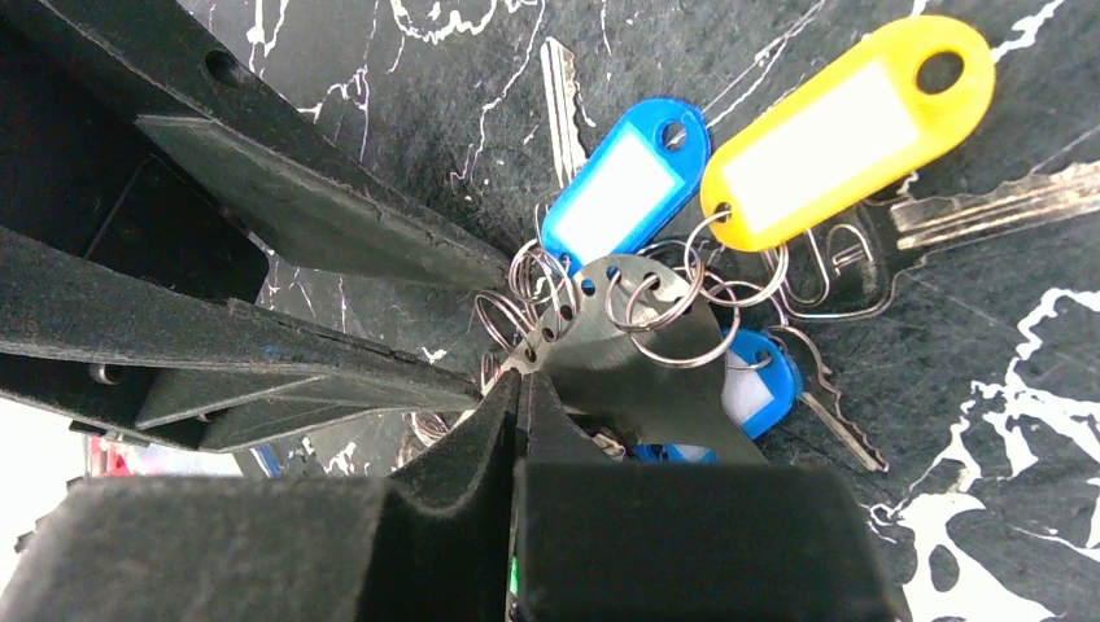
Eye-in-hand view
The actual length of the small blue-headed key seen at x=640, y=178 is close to 5 centimetres.
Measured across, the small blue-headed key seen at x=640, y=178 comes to 2 centimetres.
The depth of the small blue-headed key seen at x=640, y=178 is 12 centimetres.
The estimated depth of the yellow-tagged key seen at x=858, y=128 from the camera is 9 centimetres.
